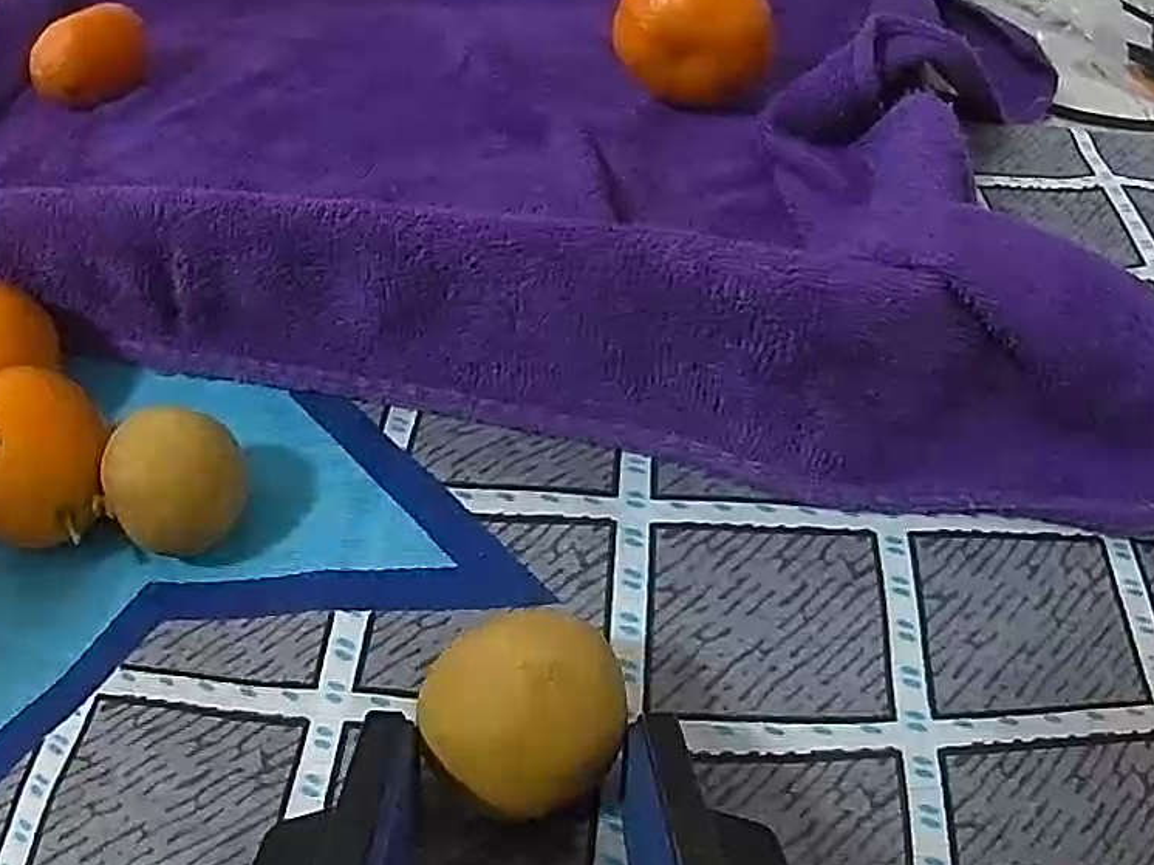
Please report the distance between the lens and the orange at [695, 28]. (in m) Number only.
0.215
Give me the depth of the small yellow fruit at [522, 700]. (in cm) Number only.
11.2
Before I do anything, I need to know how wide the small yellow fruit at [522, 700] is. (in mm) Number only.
25
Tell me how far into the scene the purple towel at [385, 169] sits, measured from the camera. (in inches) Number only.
8.8
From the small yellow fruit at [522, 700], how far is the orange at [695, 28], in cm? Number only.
18.1
